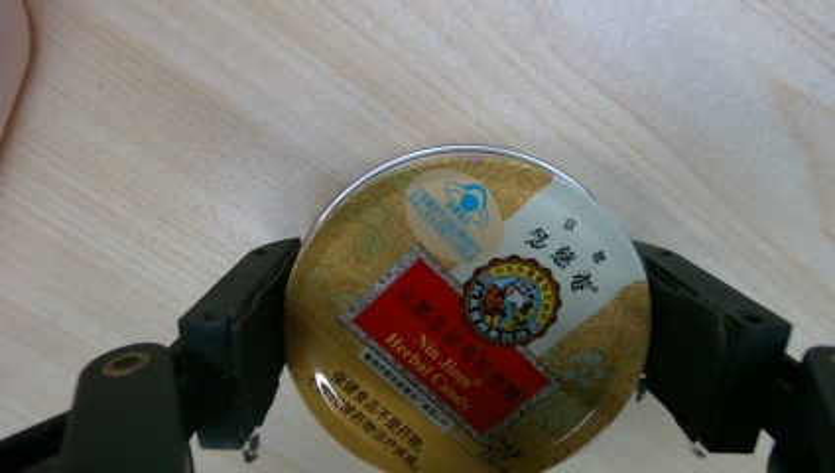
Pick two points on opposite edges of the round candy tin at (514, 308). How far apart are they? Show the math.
Physical span ~ 5.9 cm
Opposite edges: (286, 308), (648, 308)
Span in the image = 648 - 286 = 362 px
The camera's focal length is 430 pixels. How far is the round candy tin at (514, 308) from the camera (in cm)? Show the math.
Depth = focal length * physical span / span in the image = 430 * 5.9 / 362 = 7.0 cm
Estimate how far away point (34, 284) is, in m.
0.109
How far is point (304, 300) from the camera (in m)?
0.070
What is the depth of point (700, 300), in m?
0.064
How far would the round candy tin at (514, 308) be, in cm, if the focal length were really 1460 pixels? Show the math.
Depth = focal length * physical span / span in the image = 1460 * 5.9 / 362 = 23.8 cm
